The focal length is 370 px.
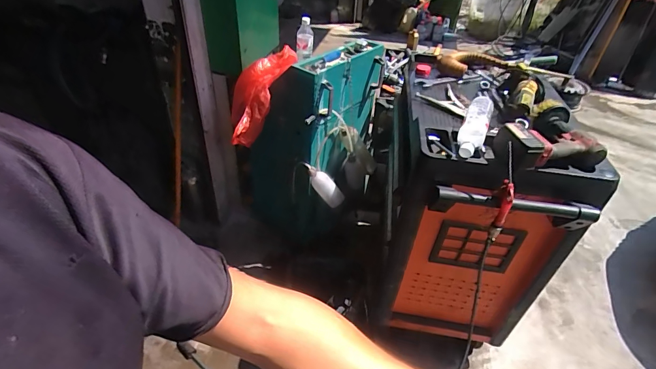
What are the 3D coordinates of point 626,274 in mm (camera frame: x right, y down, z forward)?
(1577, 477, 1979)

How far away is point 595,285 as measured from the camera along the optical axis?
197.9 centimetres

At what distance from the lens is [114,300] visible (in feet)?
0.75

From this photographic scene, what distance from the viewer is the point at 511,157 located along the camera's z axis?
0.87 m

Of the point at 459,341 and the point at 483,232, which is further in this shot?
the point at 459,341

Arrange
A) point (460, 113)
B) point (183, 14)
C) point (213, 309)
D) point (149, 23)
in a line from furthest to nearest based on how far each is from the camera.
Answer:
point (149, 23), point (183, 14), point (460, 113), point (213, 309)

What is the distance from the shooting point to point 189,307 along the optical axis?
29.0cm

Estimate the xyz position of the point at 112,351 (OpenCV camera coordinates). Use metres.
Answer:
(-0.133, 0.102, 0.227)

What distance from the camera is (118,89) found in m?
1.79

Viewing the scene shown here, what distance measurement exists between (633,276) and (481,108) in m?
1.70

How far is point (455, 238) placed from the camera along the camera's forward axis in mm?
1124

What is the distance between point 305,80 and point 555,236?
0.94m

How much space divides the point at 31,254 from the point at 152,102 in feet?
5.95

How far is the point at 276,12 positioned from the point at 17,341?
7.009ft

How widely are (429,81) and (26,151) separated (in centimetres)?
130.5

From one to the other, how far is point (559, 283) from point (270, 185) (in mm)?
1581

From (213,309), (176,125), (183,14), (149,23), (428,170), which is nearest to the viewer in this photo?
(213,309)

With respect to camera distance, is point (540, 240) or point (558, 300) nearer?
point (540, 240)

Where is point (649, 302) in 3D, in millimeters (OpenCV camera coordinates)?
(1583, 579, 1842)

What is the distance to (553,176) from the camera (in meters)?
0.91

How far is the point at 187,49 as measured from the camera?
1535 mm

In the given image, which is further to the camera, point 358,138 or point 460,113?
point 358,138

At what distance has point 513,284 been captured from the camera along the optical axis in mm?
1228
